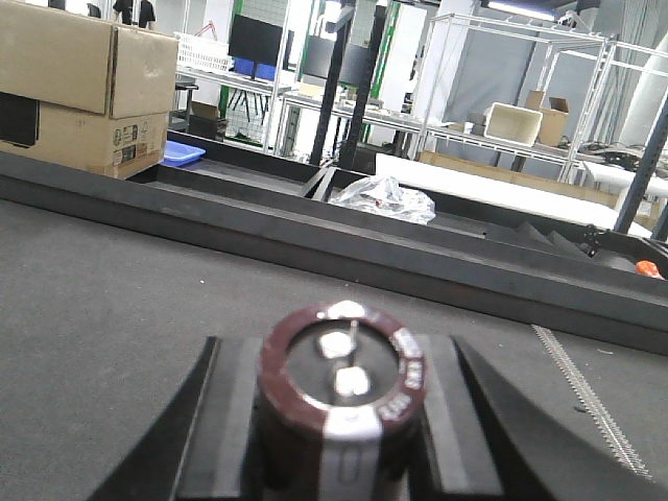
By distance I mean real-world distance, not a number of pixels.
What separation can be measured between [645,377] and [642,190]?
1.270 m

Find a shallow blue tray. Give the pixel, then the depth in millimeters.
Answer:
(183,156), 1611 millimeters

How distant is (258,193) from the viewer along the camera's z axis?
1.044m

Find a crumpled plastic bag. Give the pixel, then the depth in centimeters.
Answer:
[386, 199], 147.6 centimeters

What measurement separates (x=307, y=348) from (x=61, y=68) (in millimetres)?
819

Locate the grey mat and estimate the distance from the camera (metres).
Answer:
[95,314], 0.564 metres

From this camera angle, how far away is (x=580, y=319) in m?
0.775

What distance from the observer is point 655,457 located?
0.531 m

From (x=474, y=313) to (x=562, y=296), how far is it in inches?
5.05

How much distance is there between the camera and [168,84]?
38.08 inches

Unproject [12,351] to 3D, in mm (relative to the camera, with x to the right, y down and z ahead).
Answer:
(-296, 108, 478)

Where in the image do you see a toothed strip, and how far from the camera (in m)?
(585,397), 0.616 m

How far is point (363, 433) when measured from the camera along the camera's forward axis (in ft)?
0.269

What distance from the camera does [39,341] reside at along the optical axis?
0.500m

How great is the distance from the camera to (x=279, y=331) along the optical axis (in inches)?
3.80

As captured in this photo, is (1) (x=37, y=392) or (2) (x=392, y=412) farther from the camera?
(1) (x=37, y=392)

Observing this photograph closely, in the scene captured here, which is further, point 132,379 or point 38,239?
point 38,239

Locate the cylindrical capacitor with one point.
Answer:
[343,379]

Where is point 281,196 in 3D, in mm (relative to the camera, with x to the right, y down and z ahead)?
(-104, -78, 1041)

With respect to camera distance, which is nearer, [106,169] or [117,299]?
[117,299]

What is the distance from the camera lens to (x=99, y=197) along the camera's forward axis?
78.4 cm

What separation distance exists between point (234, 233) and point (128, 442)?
1.345 feet
